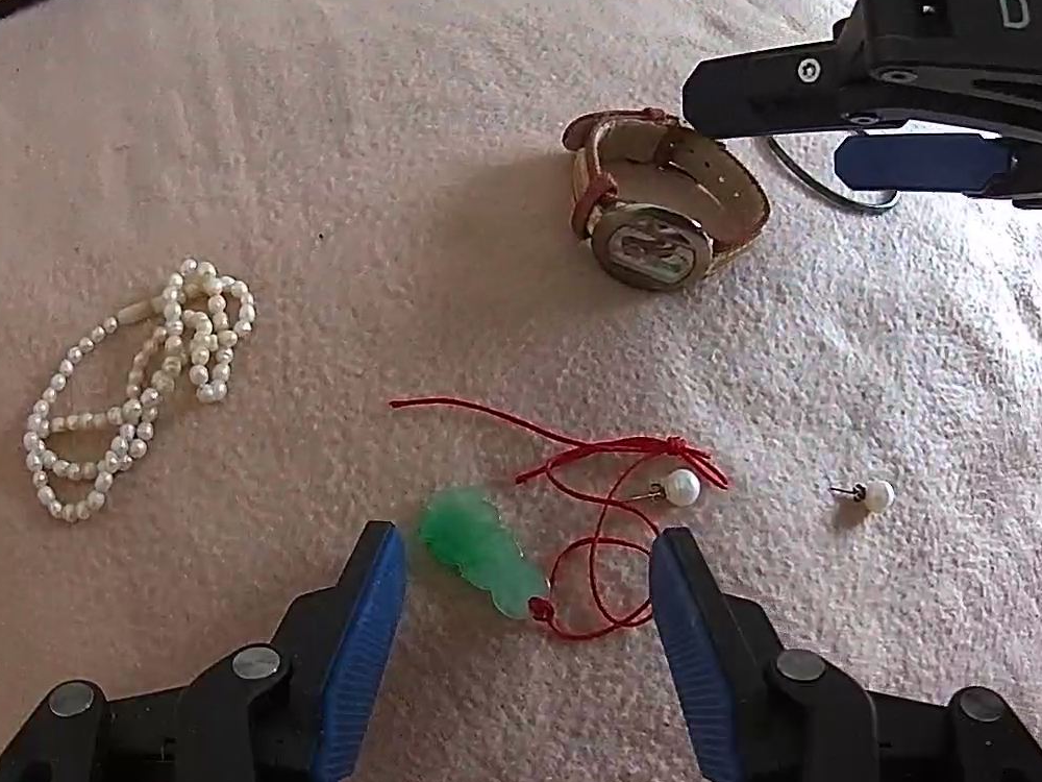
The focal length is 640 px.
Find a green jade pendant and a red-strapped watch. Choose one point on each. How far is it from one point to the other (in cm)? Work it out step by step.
Green jade pendant: pixel (484, 555), depth ≈ 13.0 cm
Red-strapped watch: pixel (661, 211), depth ≈ 16.0 cm
Gap across the image ≈ 9.1 cm
Depth gap = 16.0 - 13.0 = 3.0 cm
Straight-line distance = √(gap across the image² + depth gap²) = √(9.1² + 3.0²) = 9.6 cm
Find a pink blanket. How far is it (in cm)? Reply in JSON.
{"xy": [364, 138], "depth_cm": 18.1}
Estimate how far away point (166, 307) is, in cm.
13.5
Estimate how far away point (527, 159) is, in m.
0.189
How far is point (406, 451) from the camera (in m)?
0.138
